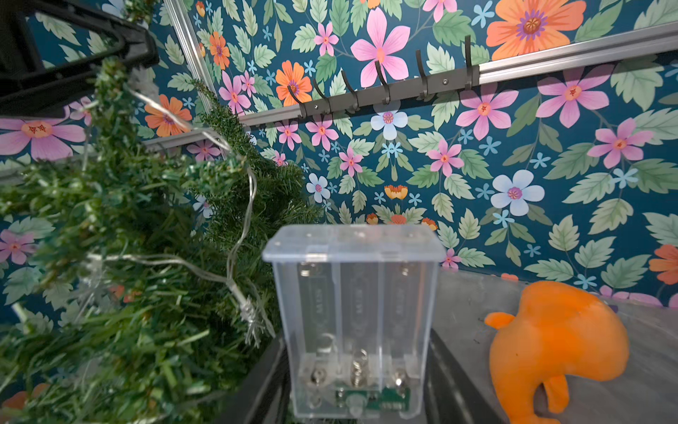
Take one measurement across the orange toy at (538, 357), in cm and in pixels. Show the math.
Actual span ≈ 18.0 cm
Endpoints: (495, 389), (609, 307)
Span in pixels = √((609 − 495)² + (389 − 307)²) = 140 px
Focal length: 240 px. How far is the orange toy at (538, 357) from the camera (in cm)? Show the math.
Distance from the camera = focal length × actual span ÷ span in pixels = 240 × 18.0 ÷ 140 = 30.9 cm
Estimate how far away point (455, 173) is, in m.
0.503
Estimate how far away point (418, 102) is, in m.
0.483
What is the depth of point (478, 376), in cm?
36.3
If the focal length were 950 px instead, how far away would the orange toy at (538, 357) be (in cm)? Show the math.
Distance from the camera = focal length × actual span ÷ span in pixels = 950 × 18.0 ÷ 140 = 122.1 cm
